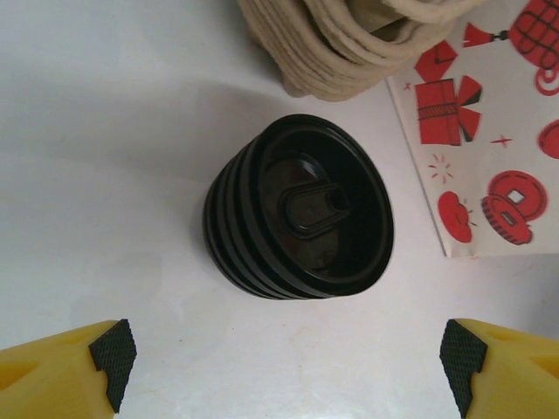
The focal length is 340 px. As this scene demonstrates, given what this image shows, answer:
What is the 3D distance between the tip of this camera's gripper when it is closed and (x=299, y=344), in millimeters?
134

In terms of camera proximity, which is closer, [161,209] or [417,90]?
[161,209]

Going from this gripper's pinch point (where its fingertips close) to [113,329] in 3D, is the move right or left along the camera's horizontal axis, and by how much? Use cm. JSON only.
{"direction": "left", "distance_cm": 4.3}

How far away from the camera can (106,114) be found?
0.195 meters

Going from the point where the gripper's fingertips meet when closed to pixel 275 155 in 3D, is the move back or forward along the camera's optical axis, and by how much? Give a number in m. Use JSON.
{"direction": "forward", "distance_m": 0.081}

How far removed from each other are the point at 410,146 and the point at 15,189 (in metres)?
0.269

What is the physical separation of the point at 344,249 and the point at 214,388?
0.108 metres

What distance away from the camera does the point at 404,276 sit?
0.259 m

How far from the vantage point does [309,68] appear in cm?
18.7

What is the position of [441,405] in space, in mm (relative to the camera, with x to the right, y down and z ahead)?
(120, 146, 252)

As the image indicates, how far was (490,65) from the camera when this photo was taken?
0.682ft

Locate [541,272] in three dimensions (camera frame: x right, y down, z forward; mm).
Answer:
(249, 61, 323)

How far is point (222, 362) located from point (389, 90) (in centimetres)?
24.2

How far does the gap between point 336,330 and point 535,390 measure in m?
0.176

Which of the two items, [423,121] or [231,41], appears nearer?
[231,41]

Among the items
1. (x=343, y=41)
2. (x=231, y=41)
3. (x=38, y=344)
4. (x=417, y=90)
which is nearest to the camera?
(x=38, y=344)

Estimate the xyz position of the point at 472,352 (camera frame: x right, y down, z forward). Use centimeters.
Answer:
(4.5, 3.3, 7.9)

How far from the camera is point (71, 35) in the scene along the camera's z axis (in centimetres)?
19.5

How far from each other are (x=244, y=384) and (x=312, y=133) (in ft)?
0.488

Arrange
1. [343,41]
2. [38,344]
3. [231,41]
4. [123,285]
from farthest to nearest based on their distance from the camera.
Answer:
[231,41] > [123,285] > [343,41] > [38,344]

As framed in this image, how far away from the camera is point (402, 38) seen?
17.1 cm

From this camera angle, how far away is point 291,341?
0.708 ft

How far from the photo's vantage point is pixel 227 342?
0.658ft

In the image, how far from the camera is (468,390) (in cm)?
8.1

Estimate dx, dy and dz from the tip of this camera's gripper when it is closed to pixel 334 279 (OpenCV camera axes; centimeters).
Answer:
(2.4, -0.2, 6.8)

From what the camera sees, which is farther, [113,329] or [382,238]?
[382,238]

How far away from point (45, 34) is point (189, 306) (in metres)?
0.173
